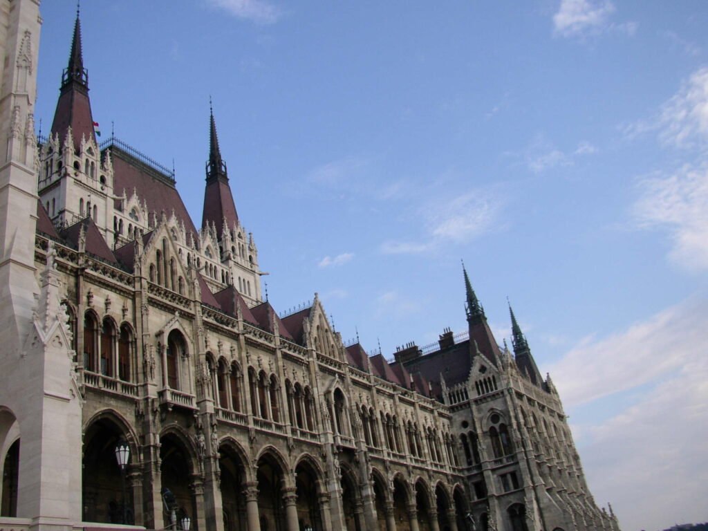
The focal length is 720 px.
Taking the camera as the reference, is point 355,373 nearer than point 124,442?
No

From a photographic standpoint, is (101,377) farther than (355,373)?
No

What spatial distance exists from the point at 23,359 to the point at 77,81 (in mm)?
36345

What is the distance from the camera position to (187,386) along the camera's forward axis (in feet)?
105

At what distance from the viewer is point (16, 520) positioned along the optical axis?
50.2 feet

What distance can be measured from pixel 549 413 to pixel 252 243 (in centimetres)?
3248

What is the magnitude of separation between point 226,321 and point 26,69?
16.3 m

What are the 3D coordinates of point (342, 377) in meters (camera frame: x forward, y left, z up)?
(45.34, 0.72, -7.05)

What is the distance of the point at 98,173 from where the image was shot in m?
44.8

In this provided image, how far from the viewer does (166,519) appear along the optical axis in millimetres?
27609

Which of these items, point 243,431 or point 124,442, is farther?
point 243,431

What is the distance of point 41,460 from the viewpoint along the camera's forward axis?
16484mm

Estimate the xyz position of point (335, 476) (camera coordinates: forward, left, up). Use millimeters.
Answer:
(39062, 991, -11424)

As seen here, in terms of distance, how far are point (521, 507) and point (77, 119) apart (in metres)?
42.1

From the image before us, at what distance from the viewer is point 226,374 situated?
34.9m

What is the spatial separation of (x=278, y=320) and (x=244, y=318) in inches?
159

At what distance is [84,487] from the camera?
2762 centimetres

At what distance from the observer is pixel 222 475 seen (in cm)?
3572

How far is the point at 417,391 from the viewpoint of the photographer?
2355 inches

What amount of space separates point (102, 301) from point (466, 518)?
36489mm

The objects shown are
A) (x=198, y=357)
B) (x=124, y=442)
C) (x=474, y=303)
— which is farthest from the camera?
(x=474, y=303)

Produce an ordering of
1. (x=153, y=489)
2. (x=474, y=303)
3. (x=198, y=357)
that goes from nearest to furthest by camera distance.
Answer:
(x=153, y=489)
(x=198, y=357)
(x=474, y=303)

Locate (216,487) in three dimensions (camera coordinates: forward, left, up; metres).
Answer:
(30.28, 5.75, -9.32)
